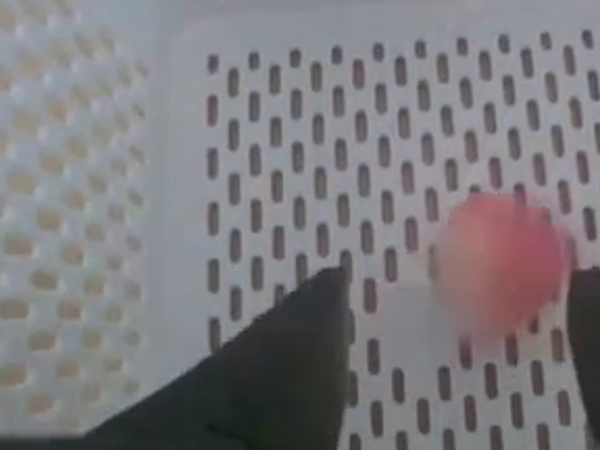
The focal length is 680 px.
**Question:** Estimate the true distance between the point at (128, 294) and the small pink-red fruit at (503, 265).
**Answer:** 3.4 inches

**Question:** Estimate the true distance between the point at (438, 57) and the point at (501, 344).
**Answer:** 3.0 inches

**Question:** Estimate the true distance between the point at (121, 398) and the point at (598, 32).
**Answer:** 5.9 inches

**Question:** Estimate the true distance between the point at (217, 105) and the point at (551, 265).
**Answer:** 3.8 inches

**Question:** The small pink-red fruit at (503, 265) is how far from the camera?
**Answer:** 6.3 inches

